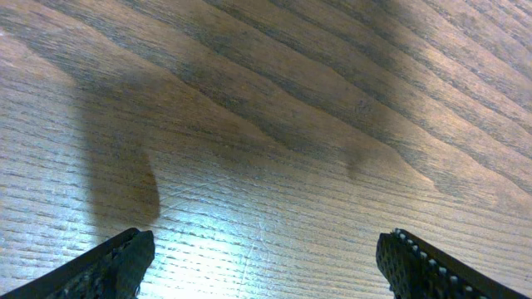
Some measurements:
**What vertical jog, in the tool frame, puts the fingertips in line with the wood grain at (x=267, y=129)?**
Up by 3 cm.

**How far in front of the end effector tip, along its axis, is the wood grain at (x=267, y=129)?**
3 cm.

